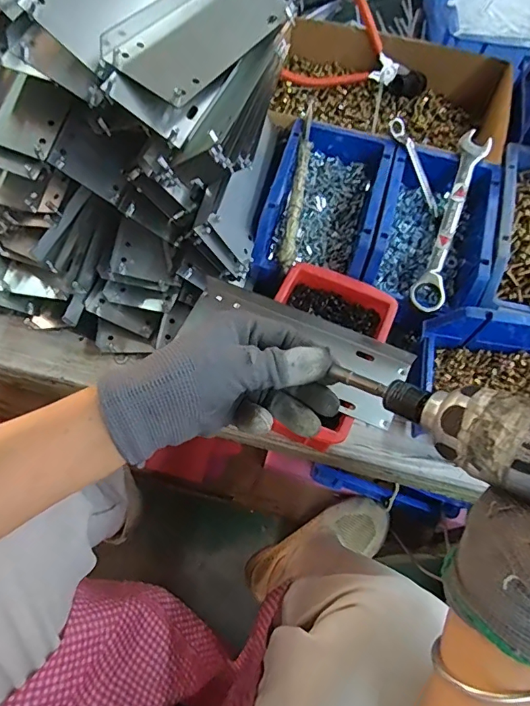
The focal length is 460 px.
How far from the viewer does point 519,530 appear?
0.637 feet

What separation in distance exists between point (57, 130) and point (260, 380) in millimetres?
261

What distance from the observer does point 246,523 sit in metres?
1.089

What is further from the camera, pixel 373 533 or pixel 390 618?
pixel 373 533

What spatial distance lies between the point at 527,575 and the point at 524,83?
53.5 cm

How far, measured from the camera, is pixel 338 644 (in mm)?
293

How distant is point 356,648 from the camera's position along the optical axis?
281 millimetres

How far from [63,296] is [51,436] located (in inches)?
6.65

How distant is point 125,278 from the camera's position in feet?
1.324

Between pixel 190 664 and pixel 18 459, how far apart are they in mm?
349

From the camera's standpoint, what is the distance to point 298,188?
43.9 cm

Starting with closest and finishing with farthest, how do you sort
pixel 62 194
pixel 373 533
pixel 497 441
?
pixel 497 441 → pixel 62 194 → pixel 373 533

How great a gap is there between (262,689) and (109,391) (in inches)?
11.11

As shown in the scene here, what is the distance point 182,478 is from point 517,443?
61.5cm

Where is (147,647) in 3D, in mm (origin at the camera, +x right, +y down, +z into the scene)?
(-116, 292, 433)

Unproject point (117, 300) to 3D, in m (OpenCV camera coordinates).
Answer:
(-0.137, -0.047, 0.420)

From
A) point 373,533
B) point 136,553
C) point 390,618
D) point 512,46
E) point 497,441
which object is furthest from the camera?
point 136,553

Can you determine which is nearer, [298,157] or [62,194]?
[62,194]

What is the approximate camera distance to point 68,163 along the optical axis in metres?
0.368

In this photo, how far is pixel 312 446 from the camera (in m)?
0.381

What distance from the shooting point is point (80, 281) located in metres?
0.389

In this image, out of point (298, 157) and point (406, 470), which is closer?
point (406, 470)

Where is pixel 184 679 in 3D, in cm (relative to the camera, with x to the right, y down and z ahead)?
(-8.3, 33.7, 45.1)
